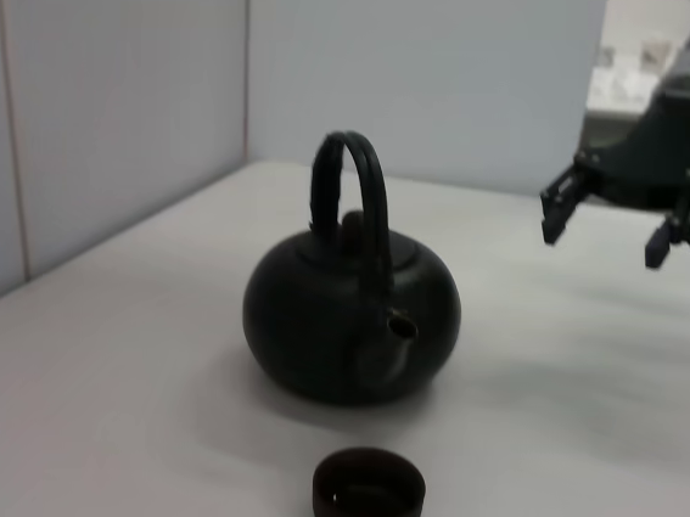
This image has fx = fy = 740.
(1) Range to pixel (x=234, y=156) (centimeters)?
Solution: About 87.2 cm.
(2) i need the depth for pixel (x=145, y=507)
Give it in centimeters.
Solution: About 34.7 cm.
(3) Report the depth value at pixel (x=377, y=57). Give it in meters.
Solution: About 0.825 m.
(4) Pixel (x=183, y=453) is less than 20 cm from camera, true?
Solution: No.
